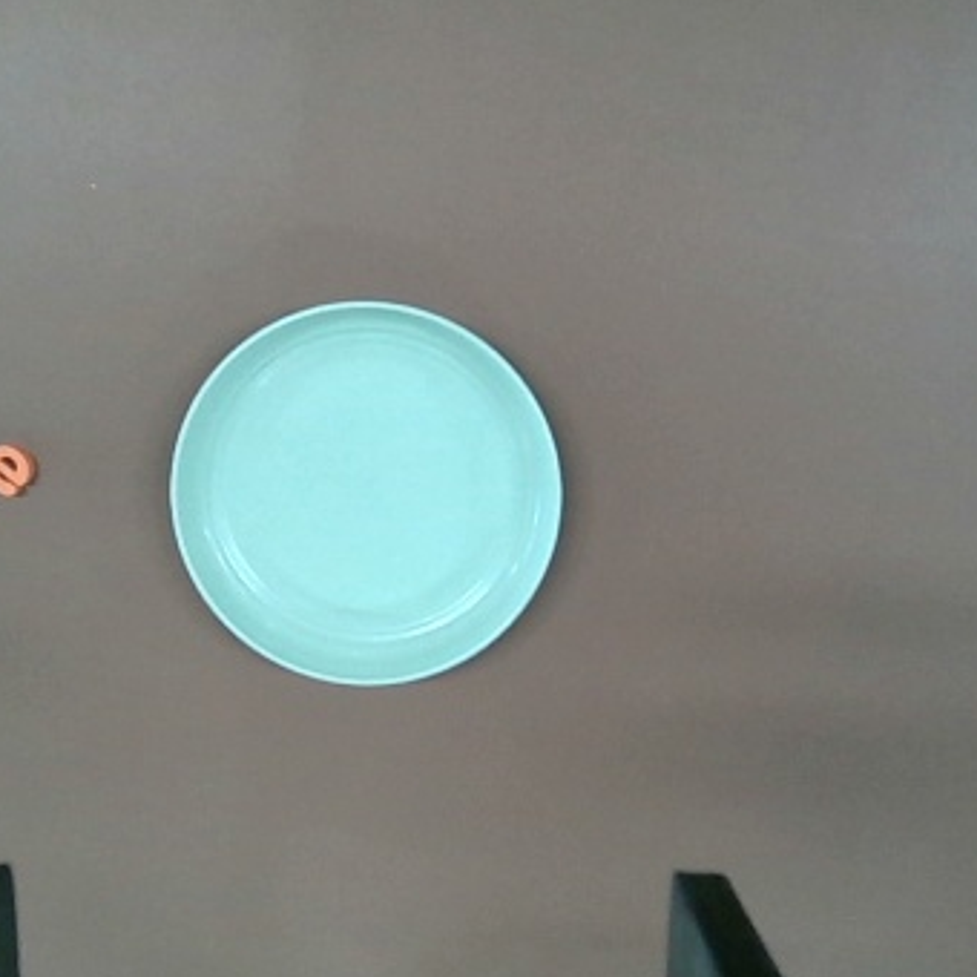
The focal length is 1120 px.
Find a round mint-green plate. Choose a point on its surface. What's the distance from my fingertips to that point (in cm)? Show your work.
Where the fingertips would meet: at (353, 898), depth ~ 16.4 cm
Round mint-green plate: at (366, 472), depth ~ 58.3 cm
Ahead = object depth - fingertip depth = 58.3 - 16.4 = 41.9 cm
Right of the fingertips ~ -2.1 cm
Down from the fingertips ~ -7.0 cm
Distance = sqrt(ahead**2 + right**2 + down**2) = sqrt(41.9**2 + (-2.1)**2 + (-7.0)**2) = 42.5 cm
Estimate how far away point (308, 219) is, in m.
0.564
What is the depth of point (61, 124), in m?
0.559
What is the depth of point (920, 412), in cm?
57.2
